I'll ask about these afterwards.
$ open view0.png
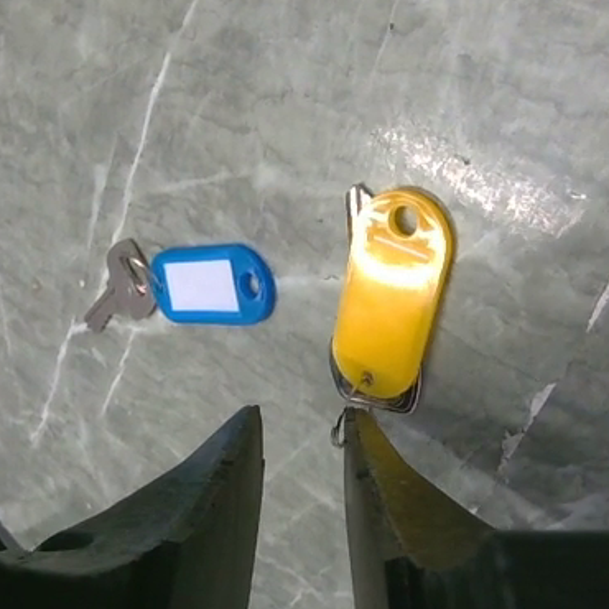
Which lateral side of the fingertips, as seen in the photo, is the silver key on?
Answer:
Left
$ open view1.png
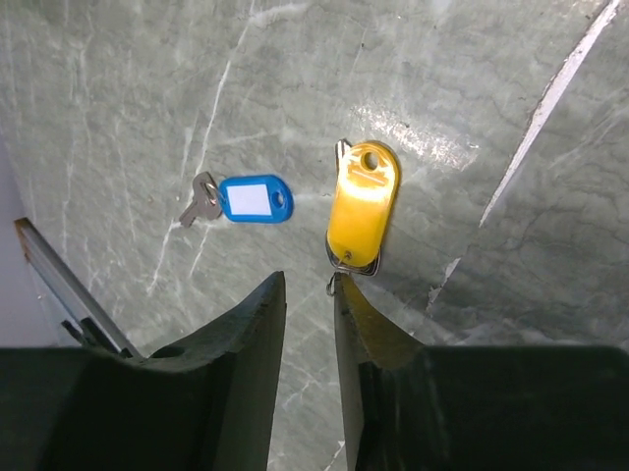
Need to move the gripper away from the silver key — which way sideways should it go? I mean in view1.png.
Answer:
Right
